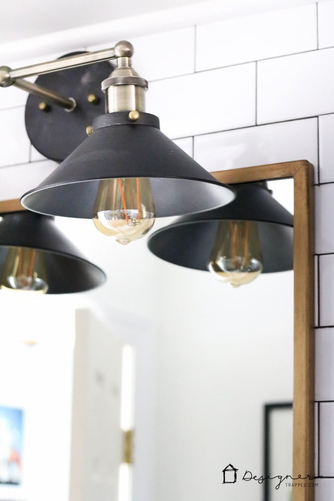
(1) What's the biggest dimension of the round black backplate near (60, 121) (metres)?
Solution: That's around 0.115 metres.
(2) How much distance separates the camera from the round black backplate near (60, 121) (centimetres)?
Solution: Roughly 113.8 centimetres from the viewpoint.
